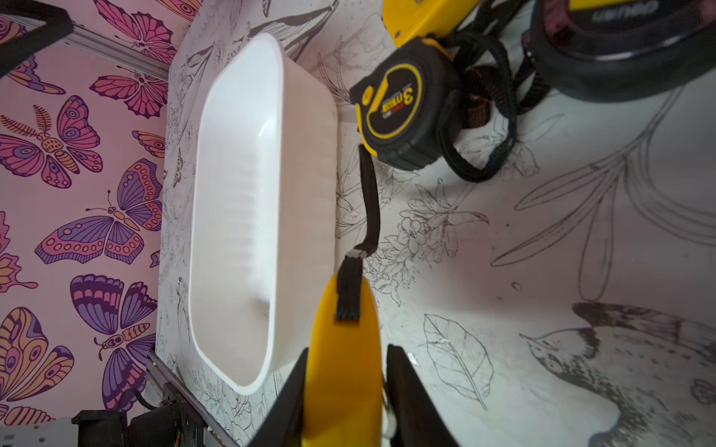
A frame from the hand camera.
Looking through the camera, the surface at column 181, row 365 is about 18 inches away.
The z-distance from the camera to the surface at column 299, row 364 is 3 inches.
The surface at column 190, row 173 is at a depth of 20 inches.
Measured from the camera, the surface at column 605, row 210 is 4 inches away.
